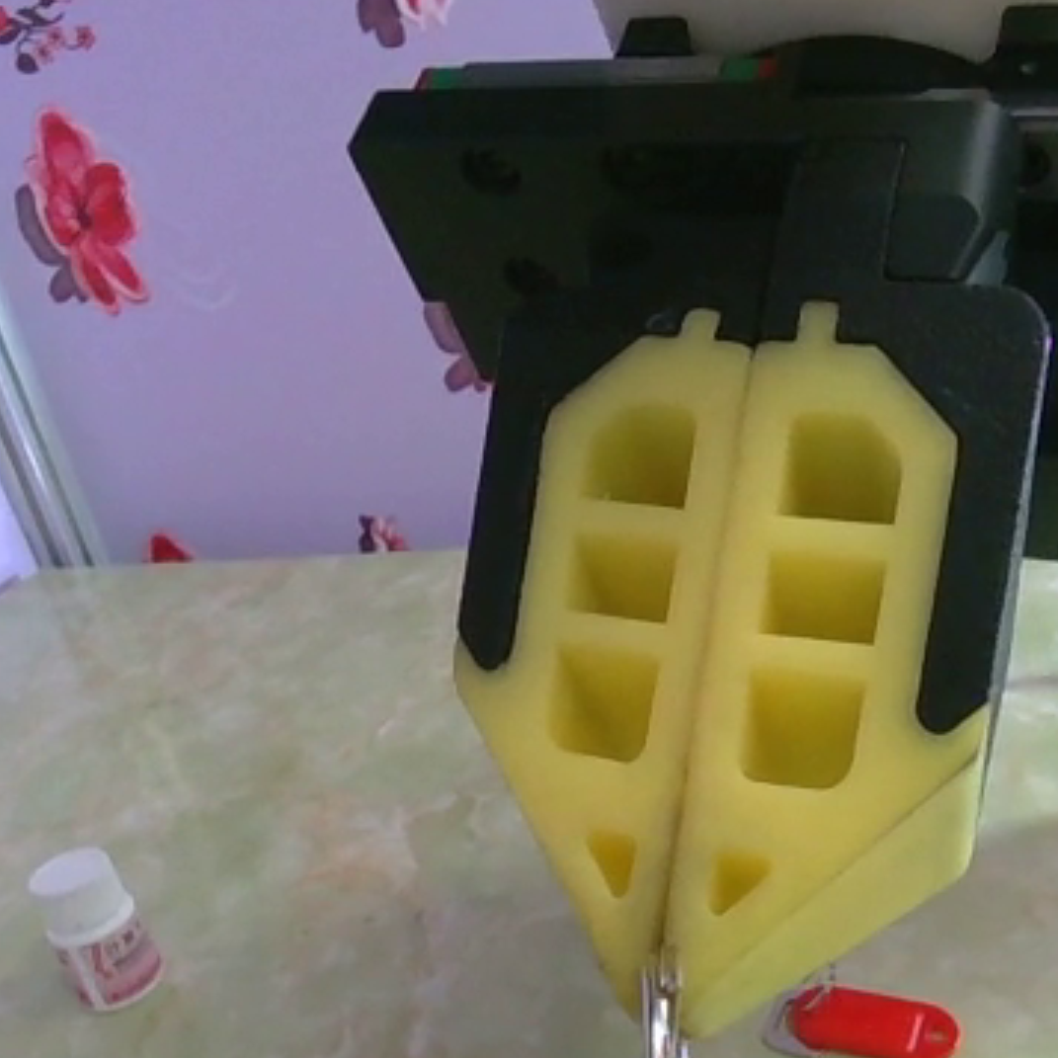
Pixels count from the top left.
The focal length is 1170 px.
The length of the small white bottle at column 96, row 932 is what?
about 56 mm

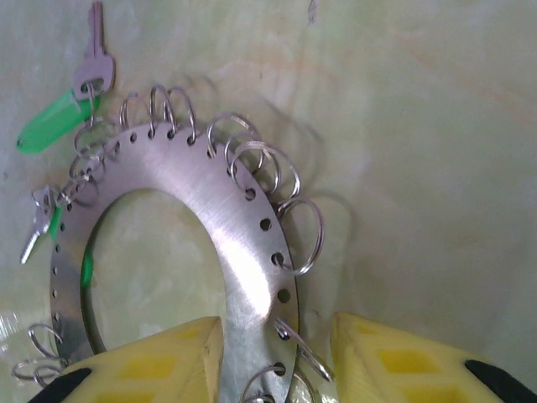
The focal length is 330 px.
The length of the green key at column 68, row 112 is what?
about 41 mm

